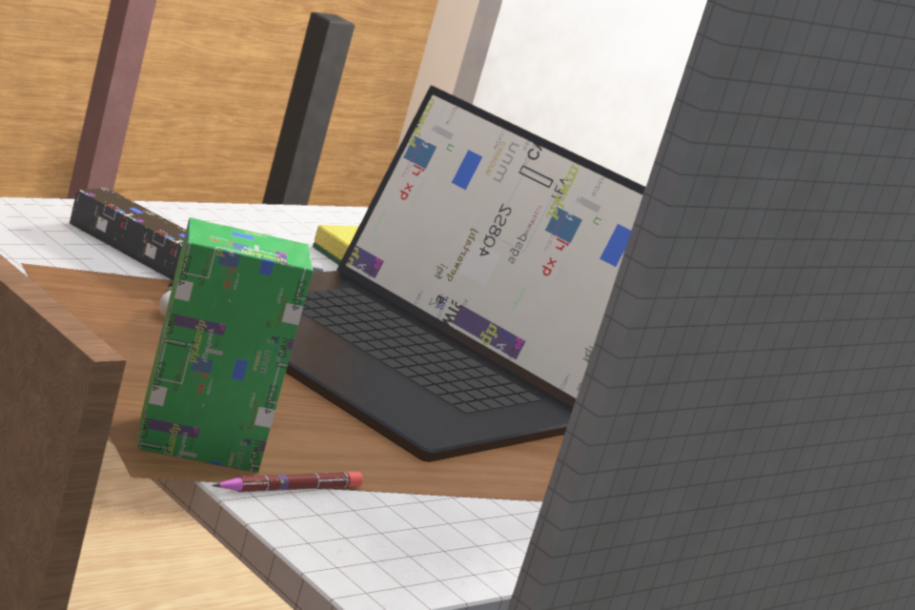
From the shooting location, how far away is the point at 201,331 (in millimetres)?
1338

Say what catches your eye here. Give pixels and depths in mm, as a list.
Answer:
- marker (293, 481): 1367 mm
- laptop (468, 287): 1775 mm

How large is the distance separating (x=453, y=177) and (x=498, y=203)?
0.065 meters

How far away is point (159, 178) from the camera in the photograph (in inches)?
193.55

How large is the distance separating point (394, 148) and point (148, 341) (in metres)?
3.947

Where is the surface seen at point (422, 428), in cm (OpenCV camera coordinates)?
(-3.0, 10.6, 153.1)

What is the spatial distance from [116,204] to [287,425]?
41.3 cm

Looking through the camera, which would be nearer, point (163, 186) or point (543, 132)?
point (543, 132)

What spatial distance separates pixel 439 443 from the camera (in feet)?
4.956

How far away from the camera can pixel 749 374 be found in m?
1.120

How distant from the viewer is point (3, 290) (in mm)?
1023

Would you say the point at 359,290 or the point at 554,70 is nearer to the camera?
the point at 359,290

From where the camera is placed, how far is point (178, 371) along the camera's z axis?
1347 mm

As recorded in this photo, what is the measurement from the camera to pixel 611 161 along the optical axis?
3.436 metres

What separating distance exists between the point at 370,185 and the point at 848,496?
14.037 ft

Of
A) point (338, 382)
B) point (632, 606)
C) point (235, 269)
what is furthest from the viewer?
point (338, 382)

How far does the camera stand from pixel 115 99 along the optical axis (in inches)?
112.57

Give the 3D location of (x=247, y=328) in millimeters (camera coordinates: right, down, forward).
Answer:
(-159, 18, 1342)
